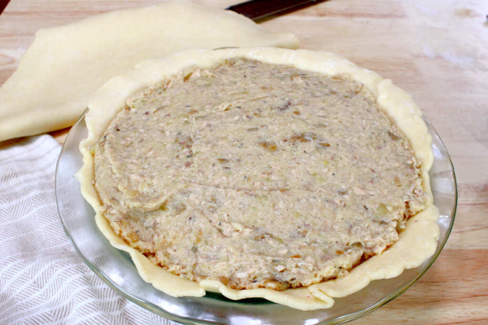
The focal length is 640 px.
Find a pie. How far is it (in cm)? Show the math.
Location: (261, 174)
Edges: (80, 147), (432, 199)
Apparent span = sqrt((432 - 80)^2 + (199 - 147)^2) = 356 px
Actual span ≈ 23.5 cm
Distance = focal length * actual span / apparent span = 640 * 23.5 / 356 = 42.2 cm
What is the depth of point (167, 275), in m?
0.380
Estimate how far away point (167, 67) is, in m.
0.511
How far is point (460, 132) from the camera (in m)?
0.555
